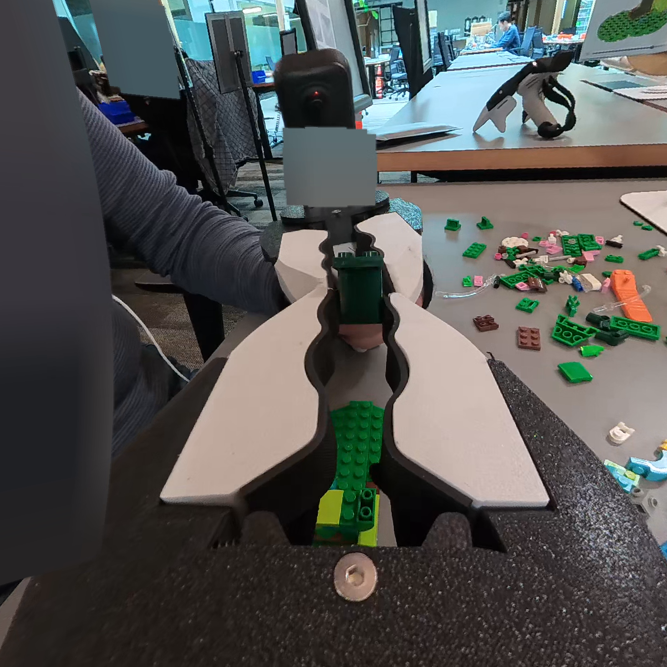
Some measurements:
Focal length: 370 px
Ranking point (x=265, y=291) and point (x=613, y=118) by depth, the farther comes out as point (x=613, y=118).
The scene depth at point (x=390, y=362) is 10 cm.
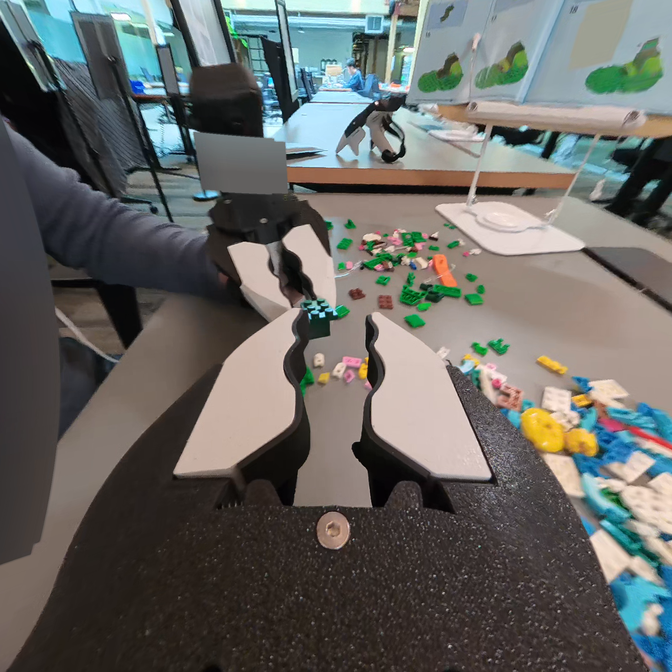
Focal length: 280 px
Ranking point (x=180, y=87) and point (x=397, y=266) by depth, the farther comes out as point (x=180, y=87).
The scene depth at point (x=178, y=476) is 6 cm.
